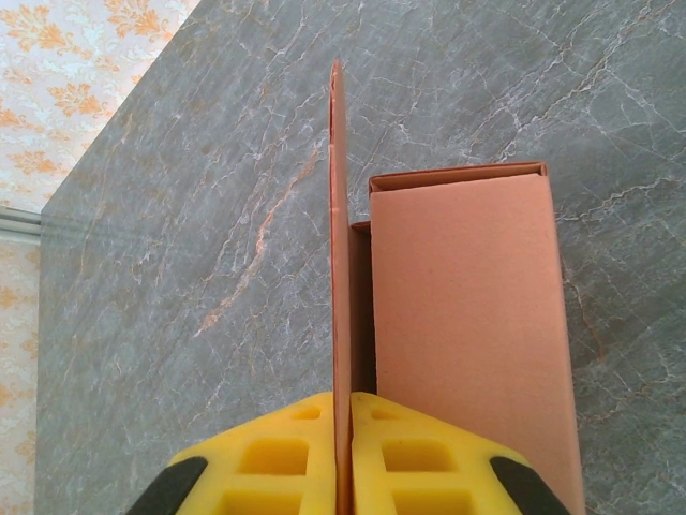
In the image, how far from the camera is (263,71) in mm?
325

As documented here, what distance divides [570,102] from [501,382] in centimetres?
14.0

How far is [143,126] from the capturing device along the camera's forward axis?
44.8 centimetres

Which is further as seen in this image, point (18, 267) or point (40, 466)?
point (18, 267)

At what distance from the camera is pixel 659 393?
0.483 feet

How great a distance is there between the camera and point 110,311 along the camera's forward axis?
0.431 meters

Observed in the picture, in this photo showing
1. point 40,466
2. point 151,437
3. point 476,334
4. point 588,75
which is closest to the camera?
point 476,334

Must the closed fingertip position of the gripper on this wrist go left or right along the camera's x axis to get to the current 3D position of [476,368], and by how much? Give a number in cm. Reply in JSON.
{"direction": "right", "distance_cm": 3.1}

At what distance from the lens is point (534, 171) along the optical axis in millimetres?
106

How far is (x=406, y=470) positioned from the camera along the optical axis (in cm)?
7.3

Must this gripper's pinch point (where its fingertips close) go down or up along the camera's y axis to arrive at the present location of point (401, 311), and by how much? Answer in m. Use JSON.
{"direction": "up", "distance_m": 0.020}

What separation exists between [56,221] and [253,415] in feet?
1.591

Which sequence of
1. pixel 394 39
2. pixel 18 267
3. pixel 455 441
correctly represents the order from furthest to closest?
pixel 18 267 > pixel 394 39 > pixel 455 441

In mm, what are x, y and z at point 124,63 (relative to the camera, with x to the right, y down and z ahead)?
(-247, -211, 461)

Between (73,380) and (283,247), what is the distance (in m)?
0.355

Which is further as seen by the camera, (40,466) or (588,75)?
(40,466)

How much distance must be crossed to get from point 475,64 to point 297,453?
0.672 feet

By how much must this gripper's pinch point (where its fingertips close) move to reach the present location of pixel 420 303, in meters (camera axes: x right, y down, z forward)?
(0.018, -0.023, 0.014)

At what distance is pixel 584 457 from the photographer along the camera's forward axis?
0.158 metres

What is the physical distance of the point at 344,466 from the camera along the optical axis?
66 mm

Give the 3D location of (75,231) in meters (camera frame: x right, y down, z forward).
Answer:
(-0.346, -0.029, 0.529)

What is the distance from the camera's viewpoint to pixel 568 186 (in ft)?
0.577

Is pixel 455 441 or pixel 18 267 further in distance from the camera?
pixel 18 267

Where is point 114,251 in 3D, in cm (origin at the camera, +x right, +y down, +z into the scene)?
(-25.0, -0.3, 44.6)

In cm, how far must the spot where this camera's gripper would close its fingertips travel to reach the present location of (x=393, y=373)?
1.8

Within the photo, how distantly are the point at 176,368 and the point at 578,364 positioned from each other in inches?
11.59

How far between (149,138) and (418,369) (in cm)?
42.5
